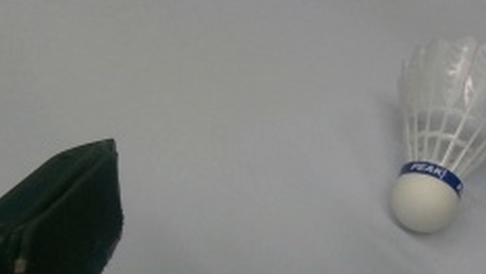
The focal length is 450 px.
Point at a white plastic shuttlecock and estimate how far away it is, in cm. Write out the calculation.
Position in the image: (468, 86)
Edges: (399, 95), (484, 158)
Size in pixels = √((484 - 399)² + (158 - 95)²) = 106 px
True size ≈ 4.6 cm
Distance from the camera = focal length × true size / size in pixels = 450 × 4.6 / 106 = 19.5 cm
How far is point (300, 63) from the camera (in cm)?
27.4
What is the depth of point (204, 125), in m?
0.225
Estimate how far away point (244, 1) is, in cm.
32.9
